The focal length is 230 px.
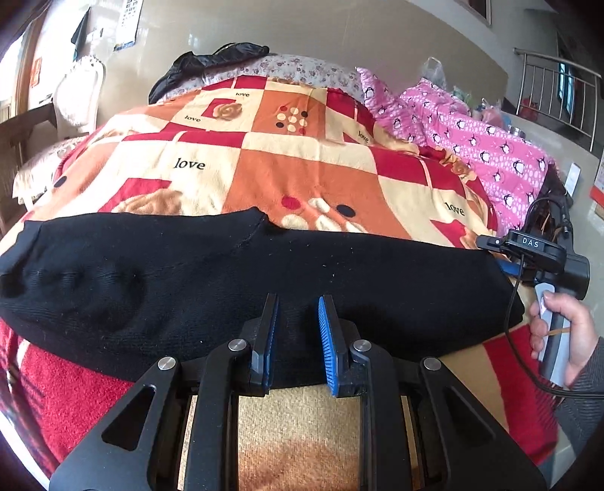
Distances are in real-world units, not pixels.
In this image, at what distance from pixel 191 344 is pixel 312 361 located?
6.9 cm

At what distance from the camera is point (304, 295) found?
0.503ft

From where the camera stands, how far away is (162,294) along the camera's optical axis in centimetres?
13.4

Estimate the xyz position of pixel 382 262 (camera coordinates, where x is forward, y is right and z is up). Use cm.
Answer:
(18.7, 7.0, -1.3)

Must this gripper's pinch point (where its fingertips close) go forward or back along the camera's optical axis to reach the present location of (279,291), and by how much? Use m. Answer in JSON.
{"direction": "forward", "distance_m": 0.022}

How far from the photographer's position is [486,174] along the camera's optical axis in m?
0.700

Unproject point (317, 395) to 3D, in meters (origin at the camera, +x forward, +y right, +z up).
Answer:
(0.115, 0.011, -0.086)

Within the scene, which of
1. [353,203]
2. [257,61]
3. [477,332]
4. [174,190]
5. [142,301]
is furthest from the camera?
[257,61]

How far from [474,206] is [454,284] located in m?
0.381

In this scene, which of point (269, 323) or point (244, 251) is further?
point (244, 251)

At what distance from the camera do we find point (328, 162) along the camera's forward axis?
1.264ft

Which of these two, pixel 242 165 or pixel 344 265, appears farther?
pixel 242 165

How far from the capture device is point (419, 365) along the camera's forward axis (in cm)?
6.7

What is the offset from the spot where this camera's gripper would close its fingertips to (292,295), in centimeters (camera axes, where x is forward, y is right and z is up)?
(2.1, -0.4, 0.2)

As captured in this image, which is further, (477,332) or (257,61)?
(257,61)

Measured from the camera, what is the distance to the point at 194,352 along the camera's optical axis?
10.9 centimetres

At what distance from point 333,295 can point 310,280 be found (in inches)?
0.78

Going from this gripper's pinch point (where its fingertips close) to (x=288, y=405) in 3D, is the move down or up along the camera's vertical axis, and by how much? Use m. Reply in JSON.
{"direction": "down", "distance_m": 0.054}

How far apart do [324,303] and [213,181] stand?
0.880 feet

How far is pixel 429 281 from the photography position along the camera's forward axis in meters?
0.181

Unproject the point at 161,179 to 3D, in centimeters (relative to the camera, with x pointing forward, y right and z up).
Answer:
(29.3, -20.6, 10.1)

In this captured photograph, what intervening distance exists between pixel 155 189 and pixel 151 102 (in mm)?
976

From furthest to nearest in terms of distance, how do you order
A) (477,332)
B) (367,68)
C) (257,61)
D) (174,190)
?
(367,68)
(257,61)
(174,190)
(477,332)

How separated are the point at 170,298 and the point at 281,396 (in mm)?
93

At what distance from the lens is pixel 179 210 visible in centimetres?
24.7

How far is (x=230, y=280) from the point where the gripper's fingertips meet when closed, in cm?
5.2

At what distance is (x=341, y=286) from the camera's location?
164 millimetres
